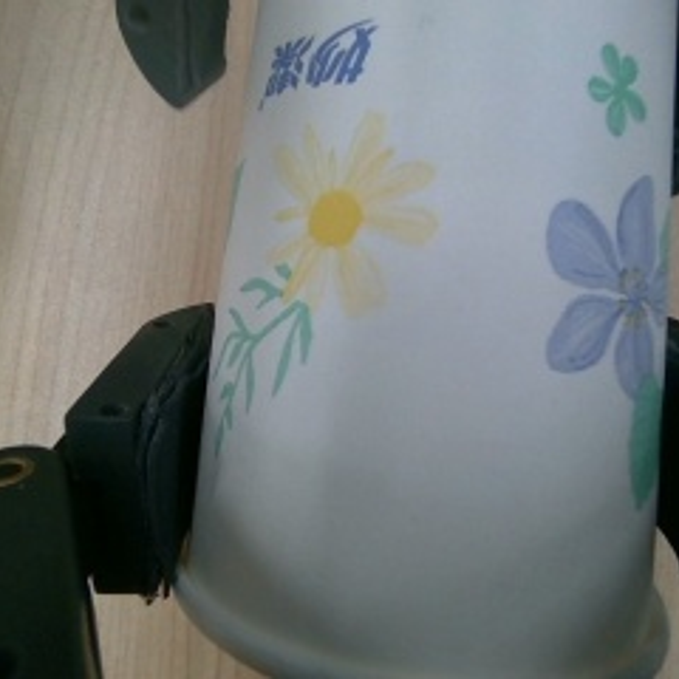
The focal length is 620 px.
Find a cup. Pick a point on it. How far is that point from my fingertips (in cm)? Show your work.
Where the fingertips would meet: pixel (400, 350), depth ≈ 11.2 cm
Cup: pixel (425, 352), depth ≈ 5.5 cm
Ahead = object depth - fingertip depth = 5.5 - 11.2 = -5.7 cm
Right of the fingertips ≈ -0.3 cm
Down from the fingertips ≈ -0.1 cm
Total distance = √(ahead² + right² + down²) = √((-5.7)² + (-0.3)² + (-0.1)²) = 5.7 cm
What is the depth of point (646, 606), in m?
0.064
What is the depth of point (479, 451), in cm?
5.4
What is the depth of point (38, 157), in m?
0.148
